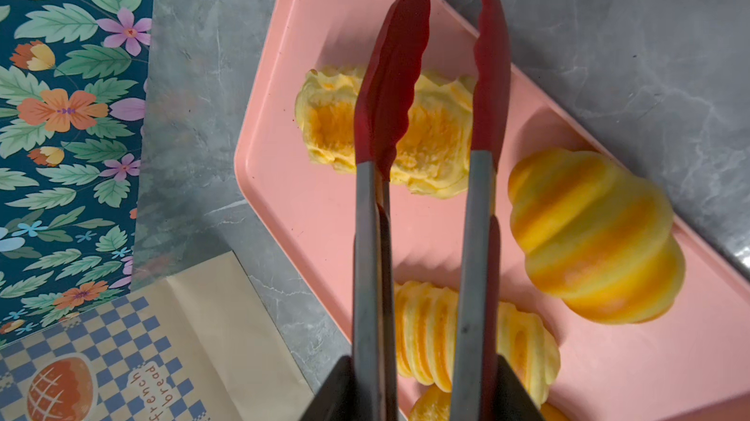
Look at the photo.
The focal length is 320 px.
If the photo were rotated 90 degrees counterclockwise, would the ridged yellow loaf at (425, 303) appear below or above the glossy yellow oblong toy loaf at (593, 218)?
[1] above
[2] below
Answer: [2] below
With y pointing up, when moving the mouse from the ridged yellow loaf at (425, 303) to the glossy yellow oblong toy loaf at (593, 218), is the vertical offset positive or negative?
[1] negative
[2] positive
Answer: [2] positive
If the glossy yellow oblong toy loaf at (593, 218) were shoved sideways into the ridged yellow loaf at (425, 303), which side of the glossy yellow oblong toy loaf at (593, 218) would take the hit, left or right, as the camera sees it?
[1] left
[2] right
Answer: [1] left
If the photo is revealed on screen with a downward wipe, which of the glossy yellow oblong toy loaf at (593, 218) or the ridged yellow loaf at (425, 303) shows up first?
[1] the glossy yellow oblong toy loaf
[2] the ridged yellow loaf
Answer: [1] the glossy yellow oblong toy loaf
If the ridged yellow loaf at (425, 303) and the glossy yellow oblong toy loaf at (593, 218) swapped places, would the ridged yellow loaf at (425, 303) look bigger to the camera afterward?
[1] no
[2] yes
Answer: [2] yes
